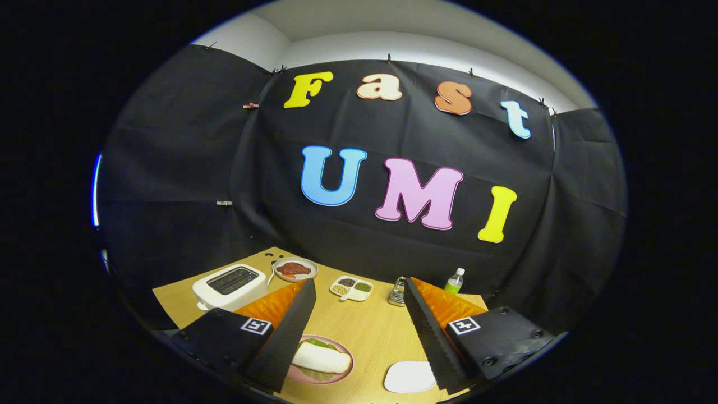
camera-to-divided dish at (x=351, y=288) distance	65.7 centimetres
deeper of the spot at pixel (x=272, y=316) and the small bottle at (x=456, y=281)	the small bottle at (x=456, y=281)
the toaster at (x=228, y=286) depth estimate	31.9 centimetres
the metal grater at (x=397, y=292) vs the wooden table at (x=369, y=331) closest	the wooden table
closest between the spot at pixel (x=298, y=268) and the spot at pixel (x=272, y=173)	the spot at pixel (x=298, y=268)
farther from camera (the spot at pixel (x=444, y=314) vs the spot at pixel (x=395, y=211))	the spot at pixel (x=395, y=211)
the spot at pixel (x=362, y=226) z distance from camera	82.3 centimetres
